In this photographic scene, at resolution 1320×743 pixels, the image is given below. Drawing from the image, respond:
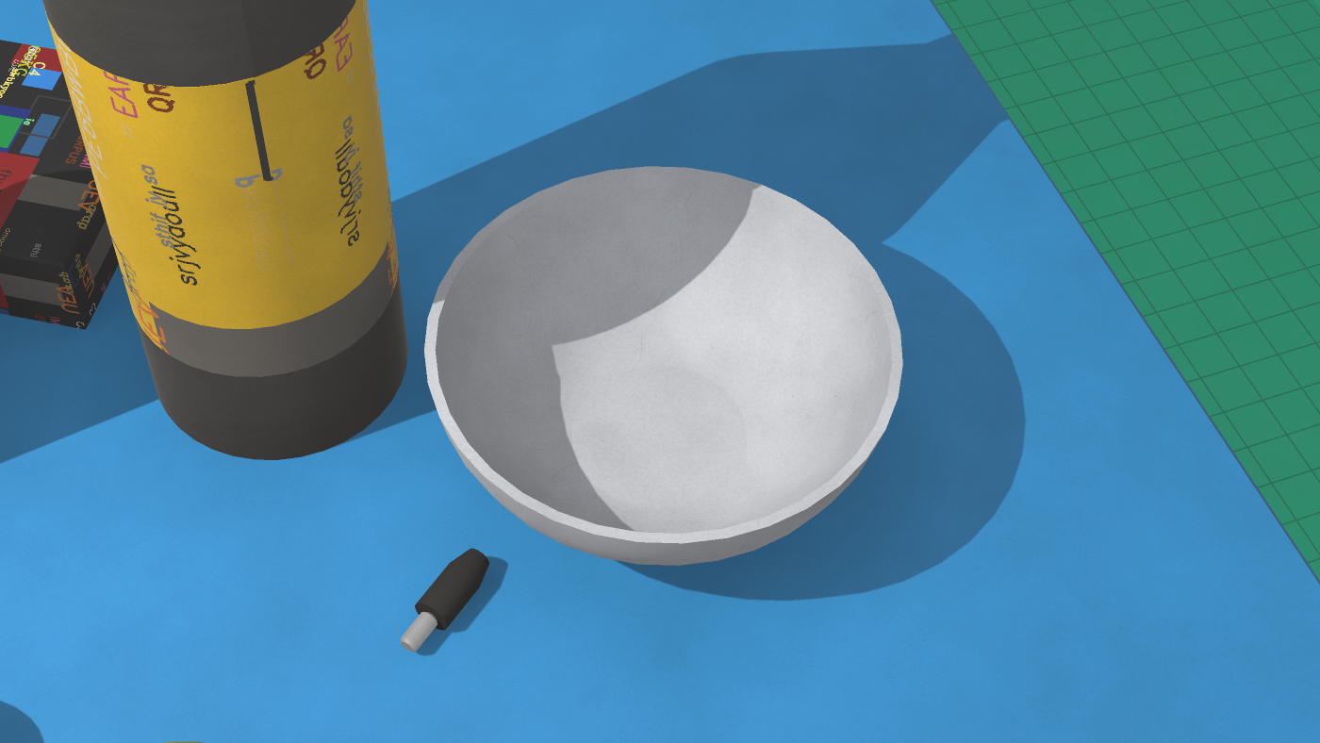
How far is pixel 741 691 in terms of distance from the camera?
53.1 cm

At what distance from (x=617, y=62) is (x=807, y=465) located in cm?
18.4

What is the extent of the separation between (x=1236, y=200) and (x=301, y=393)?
144.2 cm

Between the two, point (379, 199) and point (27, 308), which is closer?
point (379, 199)

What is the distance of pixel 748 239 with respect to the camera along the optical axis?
1.925 ft

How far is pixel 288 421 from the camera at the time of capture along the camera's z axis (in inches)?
22.00

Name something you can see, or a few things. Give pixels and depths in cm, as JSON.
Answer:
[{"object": "bowl", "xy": [663, 363], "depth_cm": 59.2}]

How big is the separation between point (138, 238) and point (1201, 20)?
165.6 cm

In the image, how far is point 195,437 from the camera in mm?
574

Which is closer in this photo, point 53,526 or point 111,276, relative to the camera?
point 53,526

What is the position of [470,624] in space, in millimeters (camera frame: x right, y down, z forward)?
(-52, 69, 541)

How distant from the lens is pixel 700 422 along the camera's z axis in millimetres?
580

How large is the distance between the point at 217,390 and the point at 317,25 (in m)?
0.13

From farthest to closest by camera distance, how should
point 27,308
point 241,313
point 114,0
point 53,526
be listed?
point 27,308, point 53,526, point 241,313, point 114,0

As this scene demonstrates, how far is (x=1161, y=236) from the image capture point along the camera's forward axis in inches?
71.07

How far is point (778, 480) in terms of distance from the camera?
564mm

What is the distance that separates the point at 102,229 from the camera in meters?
0.60

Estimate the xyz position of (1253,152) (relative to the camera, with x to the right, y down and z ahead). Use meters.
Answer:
(0.563, -0.208, 1.873)
